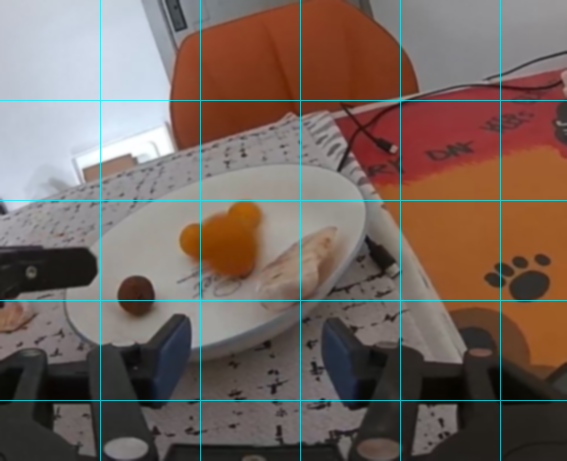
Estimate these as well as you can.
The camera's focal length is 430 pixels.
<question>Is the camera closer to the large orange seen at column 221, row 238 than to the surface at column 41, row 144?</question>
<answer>yes</answer>
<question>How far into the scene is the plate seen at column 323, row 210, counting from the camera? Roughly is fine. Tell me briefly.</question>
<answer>Somewhere near 299 millimeters.</answer>
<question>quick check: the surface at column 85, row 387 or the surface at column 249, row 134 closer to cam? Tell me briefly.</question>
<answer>Pretty sure it's the surface at column 85, row 387.</answer>
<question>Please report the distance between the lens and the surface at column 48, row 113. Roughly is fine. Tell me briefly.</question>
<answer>About 1649 millimeters.</answer>
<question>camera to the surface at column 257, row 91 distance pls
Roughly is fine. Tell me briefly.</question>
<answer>Estimated at 808 millimeters.</answer>
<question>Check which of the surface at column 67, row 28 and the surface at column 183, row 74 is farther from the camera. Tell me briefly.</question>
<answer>The more distant is the surface at column 67, row 28.</answer>
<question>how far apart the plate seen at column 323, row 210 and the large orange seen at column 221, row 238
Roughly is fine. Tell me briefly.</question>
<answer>I get 73 millimeters.</answer>
